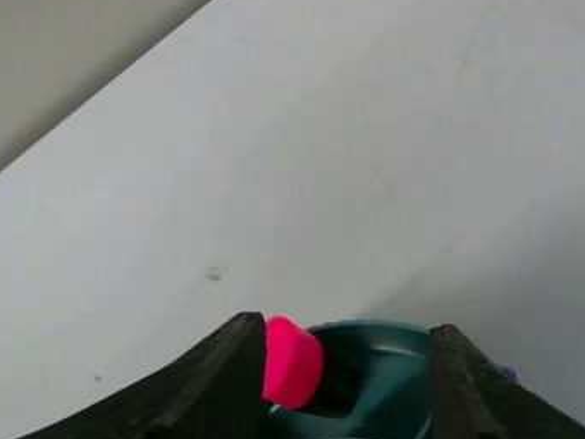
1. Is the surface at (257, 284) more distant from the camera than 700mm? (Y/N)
N
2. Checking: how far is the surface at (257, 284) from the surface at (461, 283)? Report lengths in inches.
4.2in
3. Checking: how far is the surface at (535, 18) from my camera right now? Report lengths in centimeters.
37.7cm
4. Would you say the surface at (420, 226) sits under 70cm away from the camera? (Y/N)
Y
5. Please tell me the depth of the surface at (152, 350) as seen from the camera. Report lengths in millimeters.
366mm
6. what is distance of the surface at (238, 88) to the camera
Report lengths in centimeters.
40.8cm
